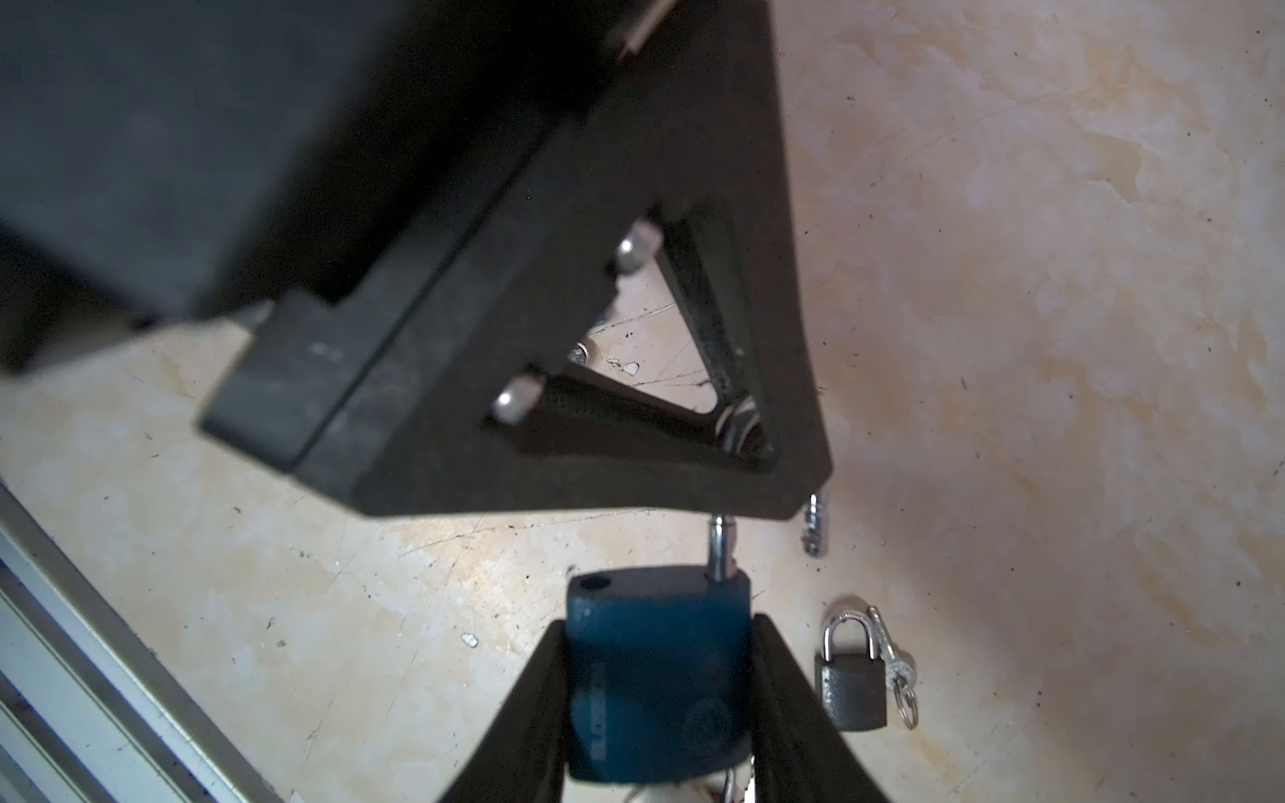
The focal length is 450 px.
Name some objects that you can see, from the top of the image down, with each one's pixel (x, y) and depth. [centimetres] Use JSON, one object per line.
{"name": "metal bolt", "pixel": [721, 567], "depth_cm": 9.0}
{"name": "silver key", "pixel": [901, 676], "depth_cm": 22.1}
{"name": "small black padlock", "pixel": [850, 688], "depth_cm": 20.9}

